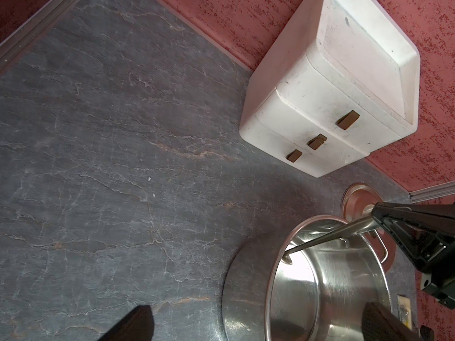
Q1. Please tell me the depth of the pot at 347,276 as seen from the camera.
A. 29 centimeters
B. 46 centimeters
A1. B. 46 centimeters

Q2. Tell me whether the pot at 347,276 sits left of the fingers.
A. Yes
B. No
A2. B. No

